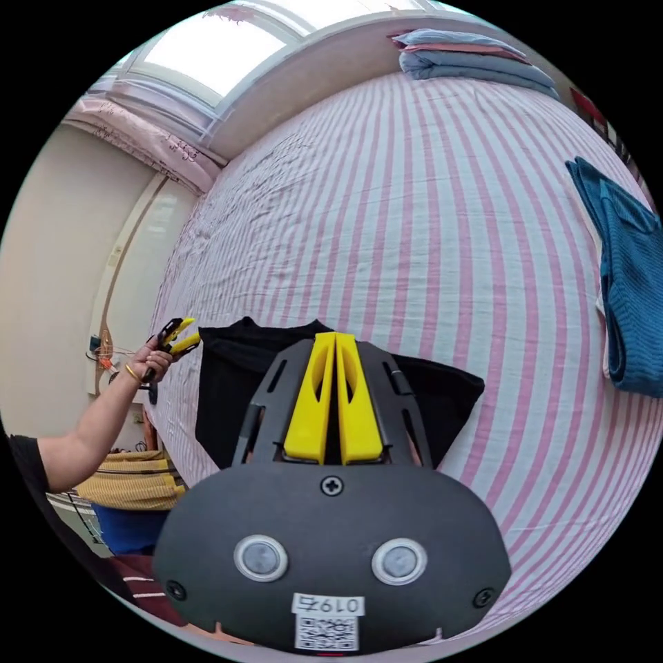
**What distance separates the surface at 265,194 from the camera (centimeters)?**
62.2 cm

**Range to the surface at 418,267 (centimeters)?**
27.0 cm

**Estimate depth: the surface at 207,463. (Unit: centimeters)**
53.7 cm

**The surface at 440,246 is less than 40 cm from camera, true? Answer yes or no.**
Yes

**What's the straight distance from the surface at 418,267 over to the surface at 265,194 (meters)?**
0.705 m

